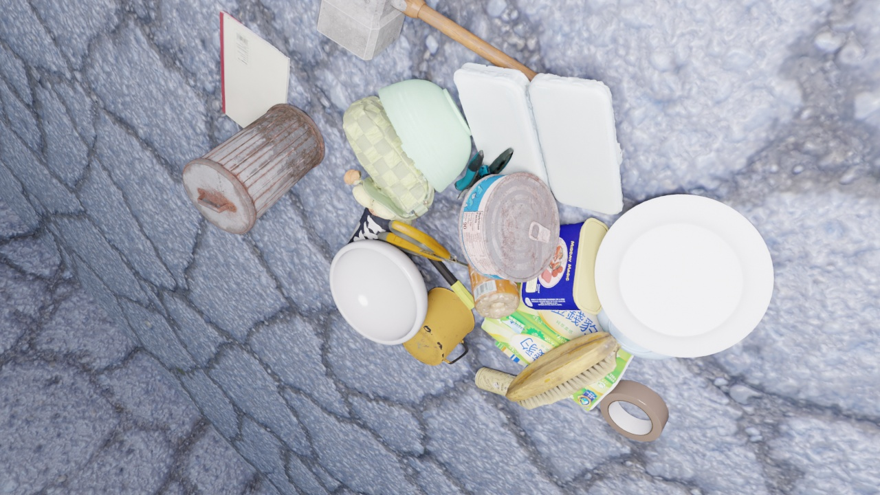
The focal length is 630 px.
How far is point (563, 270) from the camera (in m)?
0.774
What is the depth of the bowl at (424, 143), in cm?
79.9
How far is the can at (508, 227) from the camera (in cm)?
75.9
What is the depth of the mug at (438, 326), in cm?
106.6
